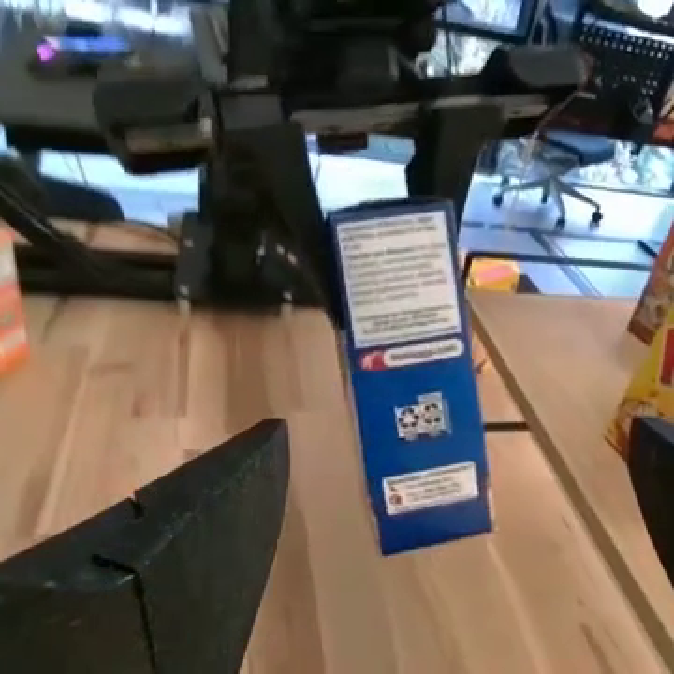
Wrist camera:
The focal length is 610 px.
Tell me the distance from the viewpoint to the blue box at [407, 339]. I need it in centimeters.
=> Maybe 20.5 centimeters.
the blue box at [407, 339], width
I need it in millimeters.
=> 41 millimeters, roughly.
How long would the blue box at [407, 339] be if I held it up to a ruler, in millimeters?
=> Roughly 118 millimeters.
